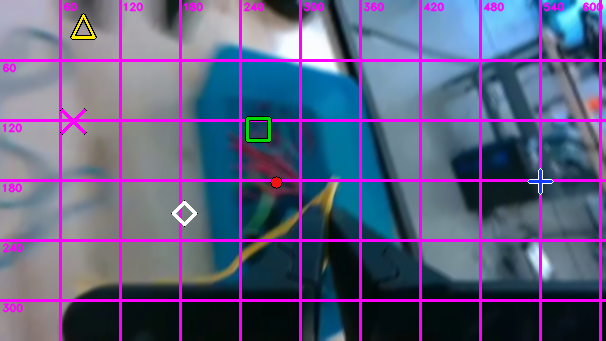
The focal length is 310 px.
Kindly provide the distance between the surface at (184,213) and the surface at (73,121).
approximately 11.0 cm
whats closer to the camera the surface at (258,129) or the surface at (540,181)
the surface at (258,129)
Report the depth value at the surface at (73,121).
approximately 23.5 cm
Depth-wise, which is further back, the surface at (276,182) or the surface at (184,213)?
the surface at (276,182)
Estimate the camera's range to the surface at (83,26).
approximately 25.8 cm
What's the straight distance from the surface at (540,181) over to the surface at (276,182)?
approximately 262.4 cm
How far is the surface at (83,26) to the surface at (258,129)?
approximately 17.7 cm
